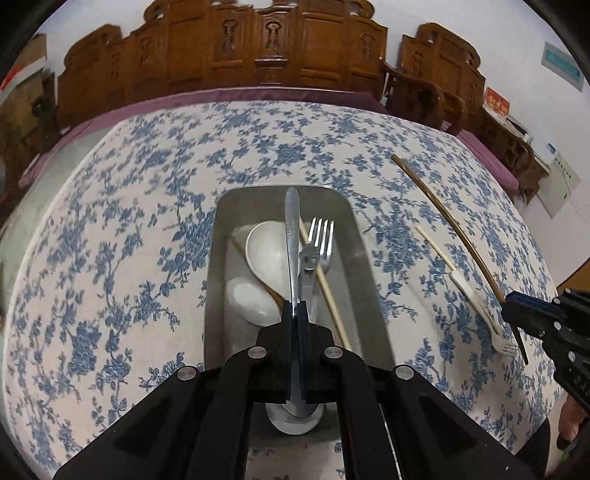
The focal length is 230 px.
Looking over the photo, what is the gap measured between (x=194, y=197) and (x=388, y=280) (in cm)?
25.1

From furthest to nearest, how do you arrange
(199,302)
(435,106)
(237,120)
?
(435,106), (237,120), (199,302)

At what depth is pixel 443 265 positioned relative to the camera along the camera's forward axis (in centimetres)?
24.4

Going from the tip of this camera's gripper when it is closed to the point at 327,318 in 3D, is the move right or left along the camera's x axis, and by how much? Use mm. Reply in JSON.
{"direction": "right", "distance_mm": 29}

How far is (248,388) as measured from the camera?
6.2 cm

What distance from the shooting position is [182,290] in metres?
0.197

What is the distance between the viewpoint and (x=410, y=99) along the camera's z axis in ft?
2.257

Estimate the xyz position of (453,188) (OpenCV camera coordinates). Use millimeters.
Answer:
(308, -121, 351)

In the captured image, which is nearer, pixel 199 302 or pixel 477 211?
pixel 199 302

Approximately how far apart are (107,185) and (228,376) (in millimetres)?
391

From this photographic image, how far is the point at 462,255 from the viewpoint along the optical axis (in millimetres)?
256

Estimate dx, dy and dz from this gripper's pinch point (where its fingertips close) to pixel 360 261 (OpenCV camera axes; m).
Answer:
(0.056, -0.026, 0.057)

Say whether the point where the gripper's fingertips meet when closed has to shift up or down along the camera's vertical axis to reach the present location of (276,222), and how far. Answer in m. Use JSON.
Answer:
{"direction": "up", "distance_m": 0.062}

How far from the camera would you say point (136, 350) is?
156 millimetres

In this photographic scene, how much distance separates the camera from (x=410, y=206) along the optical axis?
29.7 centimetres

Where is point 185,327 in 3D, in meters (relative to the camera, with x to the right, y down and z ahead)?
(-0.097, 0.068, 0.177)

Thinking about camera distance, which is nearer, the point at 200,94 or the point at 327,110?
the point at 327,110

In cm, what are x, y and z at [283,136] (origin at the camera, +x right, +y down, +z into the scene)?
(-2.0, -20.6, 37.1)

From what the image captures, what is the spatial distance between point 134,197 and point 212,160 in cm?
13.3

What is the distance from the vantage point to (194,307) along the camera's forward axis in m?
0.189

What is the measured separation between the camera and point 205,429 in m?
0.042

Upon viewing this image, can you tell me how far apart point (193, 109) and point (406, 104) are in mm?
813

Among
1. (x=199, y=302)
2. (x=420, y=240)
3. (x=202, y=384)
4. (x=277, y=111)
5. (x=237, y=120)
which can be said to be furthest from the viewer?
(x=277, y=111)

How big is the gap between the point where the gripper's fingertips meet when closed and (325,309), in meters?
0.076

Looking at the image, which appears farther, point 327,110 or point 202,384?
point 327,110

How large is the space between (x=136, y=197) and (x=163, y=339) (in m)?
0.209

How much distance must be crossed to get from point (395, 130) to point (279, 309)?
51.7 centimetres
